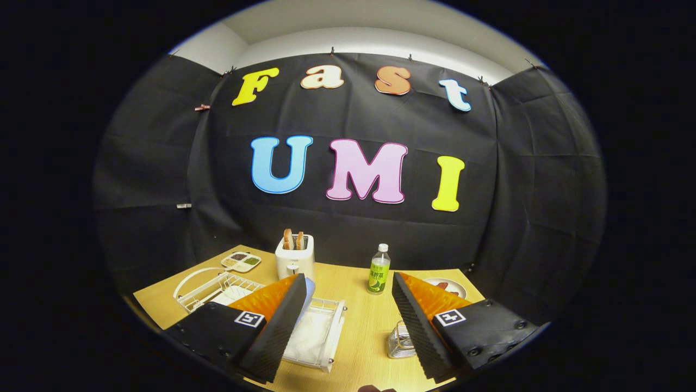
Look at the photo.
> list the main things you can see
A toaster with bread, a bottle, a white wire basket, a palette-like tray, a plate, a small metal and glass item, colourful letters on a black curtain and two gripper fingers, on a wooden table.
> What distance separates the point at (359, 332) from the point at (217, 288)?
46.8 centimeters
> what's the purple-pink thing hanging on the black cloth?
It's a big letter M.
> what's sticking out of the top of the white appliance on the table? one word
Bread
